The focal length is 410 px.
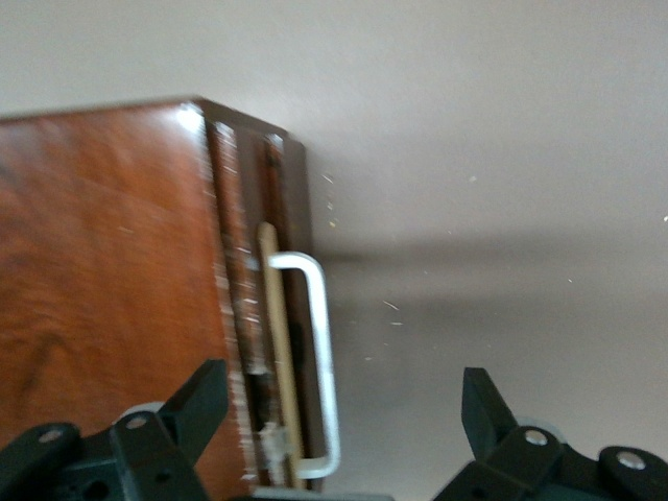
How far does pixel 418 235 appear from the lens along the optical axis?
40.3 cm

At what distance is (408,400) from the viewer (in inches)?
17.51

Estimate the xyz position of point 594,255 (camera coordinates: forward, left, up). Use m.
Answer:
(0.393, -0.252, 0.000)

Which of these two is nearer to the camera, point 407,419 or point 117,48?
point 117,48

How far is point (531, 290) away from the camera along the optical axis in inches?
16.00

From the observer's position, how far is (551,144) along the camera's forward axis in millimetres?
374

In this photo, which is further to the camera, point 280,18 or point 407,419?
point 407,419

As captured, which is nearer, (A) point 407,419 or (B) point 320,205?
(B) point 320,205

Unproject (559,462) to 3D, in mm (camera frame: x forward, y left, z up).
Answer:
(91, -50, -47)

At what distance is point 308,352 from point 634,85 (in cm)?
36.7

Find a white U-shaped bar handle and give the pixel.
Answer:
(318,365)

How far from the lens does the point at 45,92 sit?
15.72 inches

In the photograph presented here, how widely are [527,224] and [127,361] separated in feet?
1.171

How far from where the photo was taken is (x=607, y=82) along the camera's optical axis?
0.358 m

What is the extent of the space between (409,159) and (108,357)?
0.297 meters

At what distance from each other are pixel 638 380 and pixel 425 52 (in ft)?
1.300

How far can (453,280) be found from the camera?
0.411m

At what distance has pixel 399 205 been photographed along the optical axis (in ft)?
1.306
